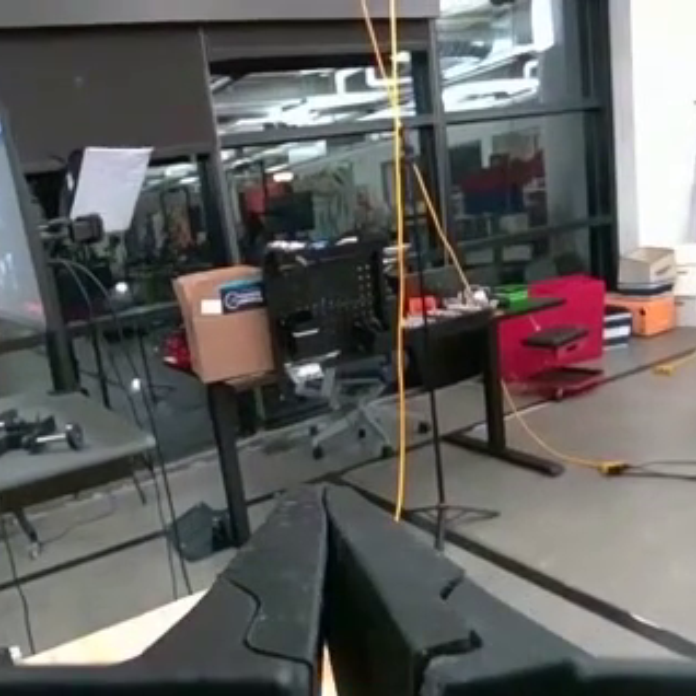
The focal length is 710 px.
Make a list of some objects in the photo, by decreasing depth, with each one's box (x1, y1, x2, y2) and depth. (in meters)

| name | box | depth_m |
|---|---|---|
| cardboard box | [617, 247, 676, 287] | 4.977 |
| orange storage box | [606, 293, 676, 337] | 4.882 |
| red box | [499, 274, 606, 383] | 4.308 |
| white paper sheet | [70, 147, 153, 232] | 3.115 |
| office chair | [263, 239, 396, 460] | 2.447 |
| cardboard box | [173, 267, 274, 383] | 2.422 |

